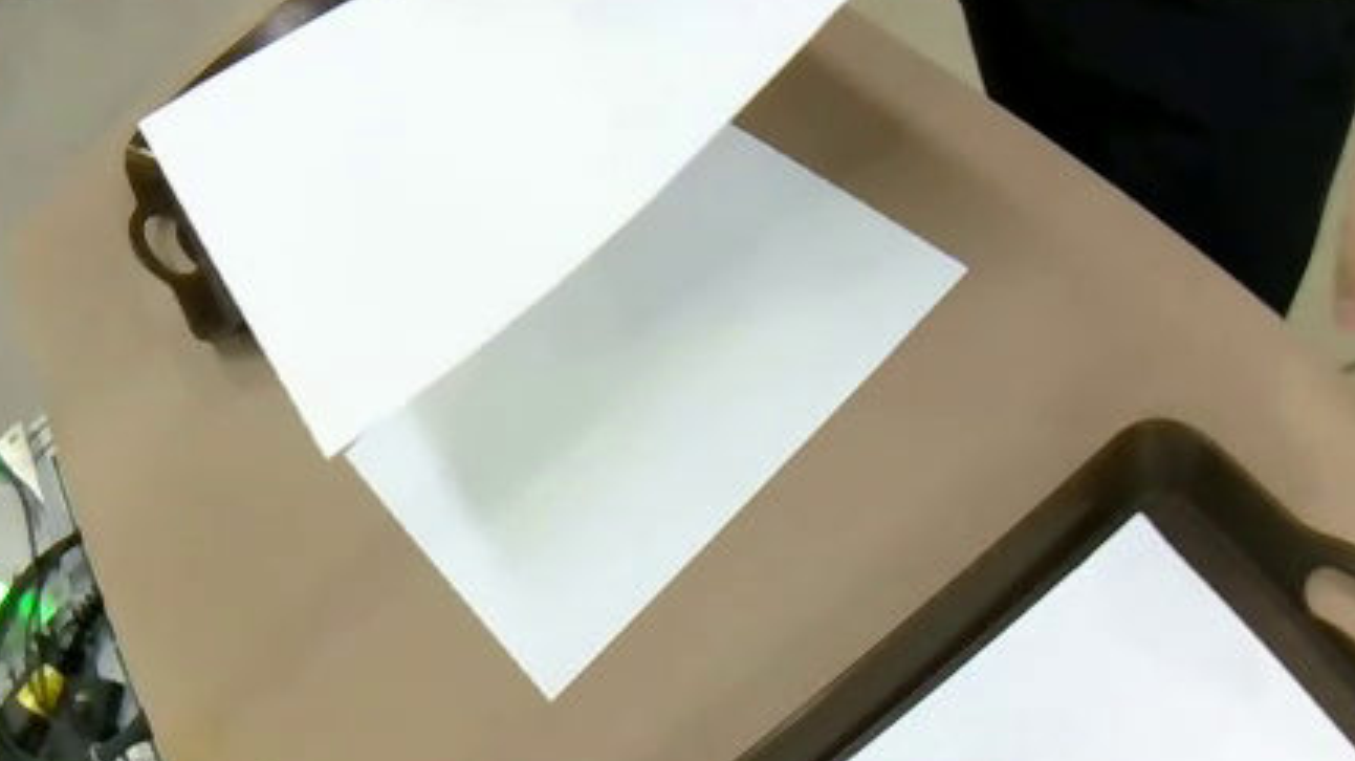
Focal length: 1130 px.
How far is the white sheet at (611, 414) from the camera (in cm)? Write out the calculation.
Real span ≈ 29.3 cm
Endpoints: (448, 578), (837, 189)
Apparent span = √((837 − 448)² + (578 − 189)²) = 550 px
Depth = focal length × real span ÷ apparent span = 1130 × 29.3 ÷ 550 = 60.2 cm
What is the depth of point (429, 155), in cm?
48.1
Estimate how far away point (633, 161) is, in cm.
44.4
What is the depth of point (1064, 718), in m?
0.434
